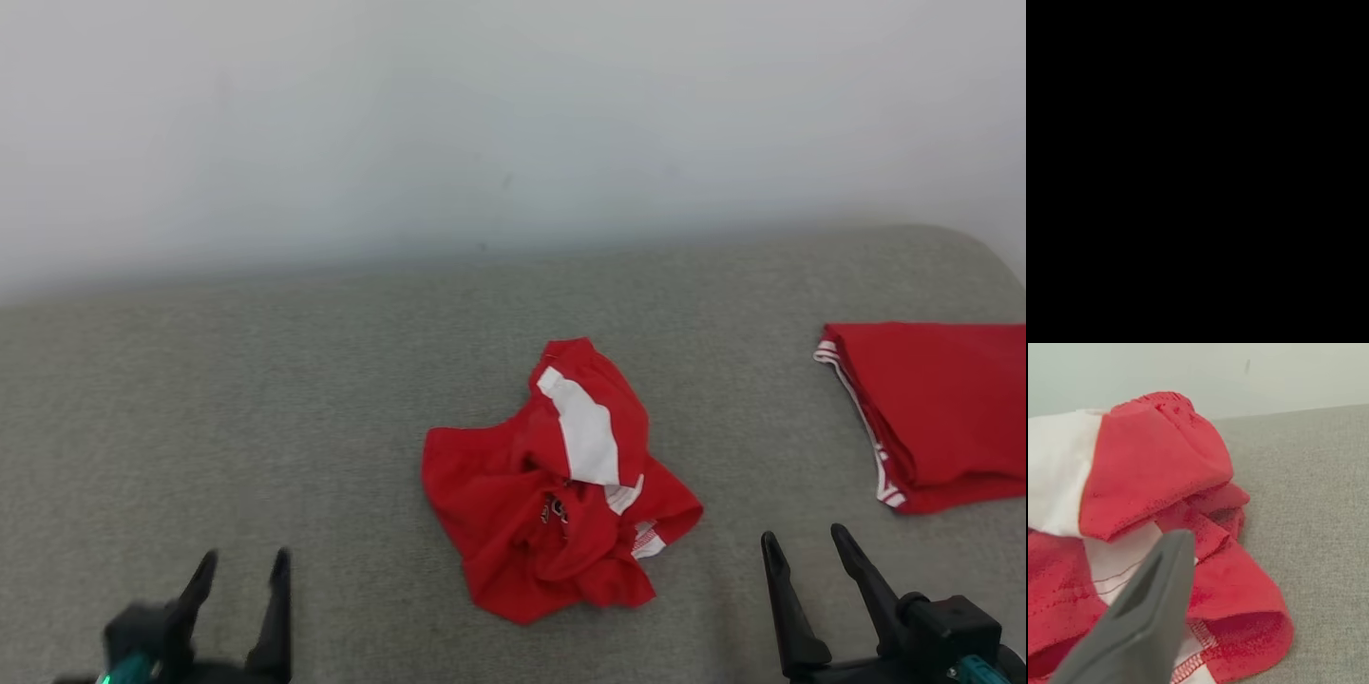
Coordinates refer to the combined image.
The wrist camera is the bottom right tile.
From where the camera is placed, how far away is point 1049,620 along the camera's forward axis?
0.203 m

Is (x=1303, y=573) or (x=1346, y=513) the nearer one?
(x=1303, y=573)

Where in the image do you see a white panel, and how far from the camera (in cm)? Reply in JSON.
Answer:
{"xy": [1041, 467], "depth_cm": 21.9}

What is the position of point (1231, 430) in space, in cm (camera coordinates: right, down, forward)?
(2.7, -6.8, 44.1)

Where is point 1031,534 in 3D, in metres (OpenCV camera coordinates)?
(-0.061, 0.008, 0.218)

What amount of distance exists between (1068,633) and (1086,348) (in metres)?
0.505

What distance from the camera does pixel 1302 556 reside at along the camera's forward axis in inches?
10.71

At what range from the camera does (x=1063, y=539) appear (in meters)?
0.217

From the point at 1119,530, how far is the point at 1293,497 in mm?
140

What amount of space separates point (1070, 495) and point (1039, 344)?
498mm

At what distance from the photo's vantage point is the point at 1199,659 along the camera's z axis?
223 millimetres

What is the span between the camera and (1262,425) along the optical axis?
443mm

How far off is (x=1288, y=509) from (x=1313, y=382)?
0.329 metres

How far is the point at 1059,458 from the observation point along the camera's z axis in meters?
0.221

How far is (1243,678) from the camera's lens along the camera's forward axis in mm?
221

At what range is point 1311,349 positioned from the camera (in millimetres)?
577

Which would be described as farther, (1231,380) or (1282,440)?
(1231,380)
